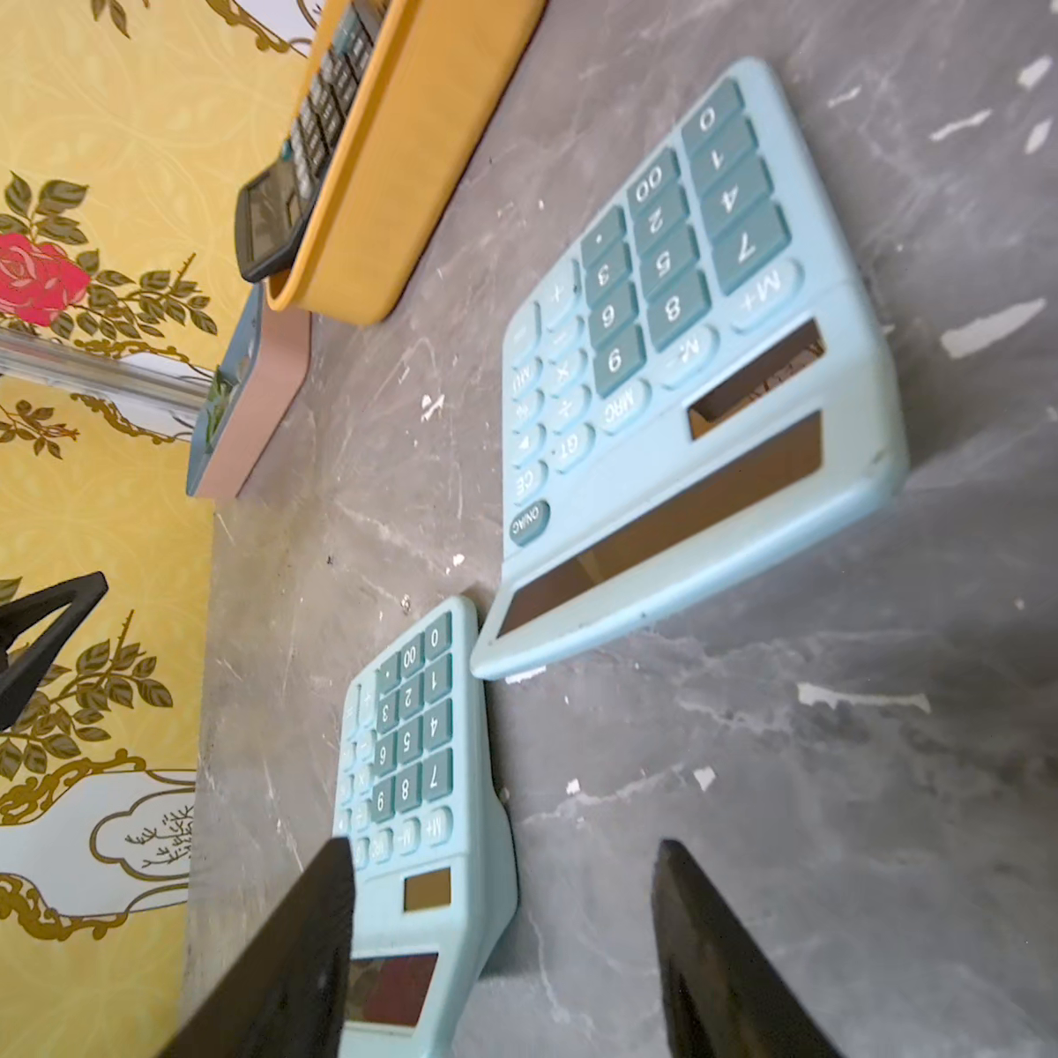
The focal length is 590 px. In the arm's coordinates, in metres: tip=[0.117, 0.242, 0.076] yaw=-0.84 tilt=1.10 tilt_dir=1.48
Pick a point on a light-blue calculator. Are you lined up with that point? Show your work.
Light-blue calculator: pixel (418, 813)
Going straight down, the gripper lands at: (758, 817)
Gap right in the picture ≈ -0.110 m
Gap up in the picture ≈ -0.012 m
Picture right, in the arm's axes = (cos(yaw), sin(yaw)) = (cos(-0.84), sin(-0.84)) = (0.667, -0.745)
Picture up, in the arm's axes = (-sin(yaw), cos(yaw)) = (0.745, 0.667)
Move = gap right * picture right + gap up * picture up = -0.110 * (0.667, -0.745) + (-0.012) * (0.745, 0.667) = (-0.082, 0.074) m
Target = tip + move = (0.117, 0.242) + (-0.082, 0.074) = (0.035, 0.316) m
Length of the move = sqrt((-0.082)^2 + 0.074^2) = 0.110 m
Lined up (within 0.02 m)? 0.110 >= 0.02, so no
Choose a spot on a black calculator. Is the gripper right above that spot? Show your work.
Black calculator: pixel (277, 200)
Going straight down, the gripper lands at: (758, 817)
Gap right in the picture ≈ -0.255 m
Gap up in the picture ≈ 0.309 m
Picture right, in the arm's axes = (cos(yaw), sin(yaw)) = (cos(-0.84), sin(-0.84)) = (0.667, -0.745)
Picture up, in the arm's axes = (-sin(yaw), cos(yaw)) = (0.745, 0.667)
Move = gap right * picture right + gap up * picture up = -0.255 * (0.667, -0.745) + 0.309 * (0.745, 0.667) = (0.060, 0.396) m
Target = tip + move = (0.117, 0.242) + (0.060, 0.396) = (0.177, 0.638) m
Length of the move = sqrt(0.060^2 + 0.396^2) = 0.401 m
Lined up (within 0.02 m)? 0.401 >= 0.02, so no
